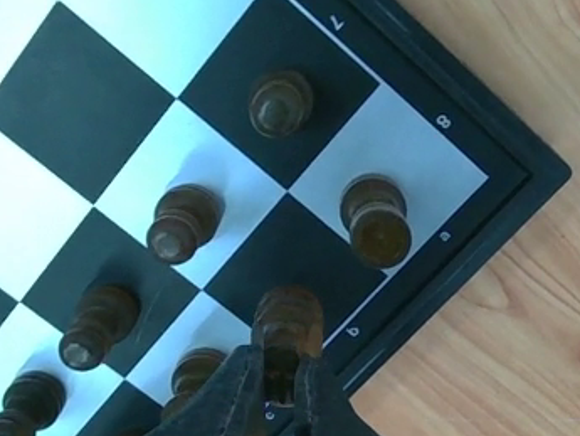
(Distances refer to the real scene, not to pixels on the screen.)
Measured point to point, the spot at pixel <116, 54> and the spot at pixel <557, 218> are 13 cm apart.
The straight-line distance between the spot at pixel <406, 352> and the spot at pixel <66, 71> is 12 cm.
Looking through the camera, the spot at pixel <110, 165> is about 19 cm away.
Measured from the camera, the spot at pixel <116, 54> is 18 cm away.
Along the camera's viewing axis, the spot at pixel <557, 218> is 20 cm out.
